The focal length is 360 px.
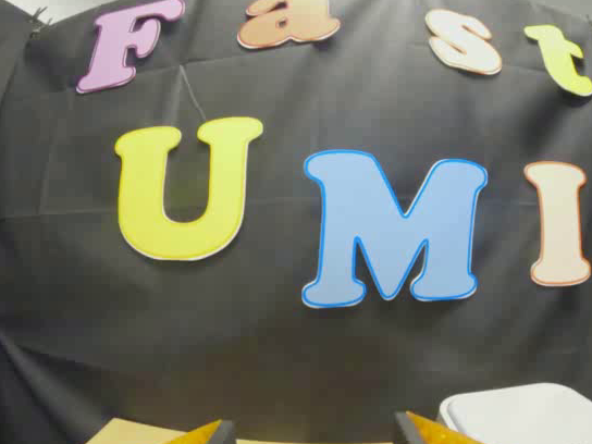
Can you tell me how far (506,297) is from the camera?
0.596m

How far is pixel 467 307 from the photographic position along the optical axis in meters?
0.599

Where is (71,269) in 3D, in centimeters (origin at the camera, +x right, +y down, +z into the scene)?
(-50.3, 10.0, 65.5)

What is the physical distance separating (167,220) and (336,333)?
41.0cm

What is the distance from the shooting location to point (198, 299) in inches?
24.99

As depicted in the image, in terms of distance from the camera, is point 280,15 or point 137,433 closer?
point 137,433

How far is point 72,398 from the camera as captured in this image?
636mm

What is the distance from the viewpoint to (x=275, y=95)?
67.7 centimetres

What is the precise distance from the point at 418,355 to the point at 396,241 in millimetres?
257

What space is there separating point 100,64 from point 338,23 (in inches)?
23.68

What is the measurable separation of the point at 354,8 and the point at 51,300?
1072mm

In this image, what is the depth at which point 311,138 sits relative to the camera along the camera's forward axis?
65.7 centimetres

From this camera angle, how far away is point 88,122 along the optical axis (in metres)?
0.700

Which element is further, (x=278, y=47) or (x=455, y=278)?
(x=278, y=47)

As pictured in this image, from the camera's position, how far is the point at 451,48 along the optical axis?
653 mm

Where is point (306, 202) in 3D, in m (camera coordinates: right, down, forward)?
(0.019, -0.041, 0.647)
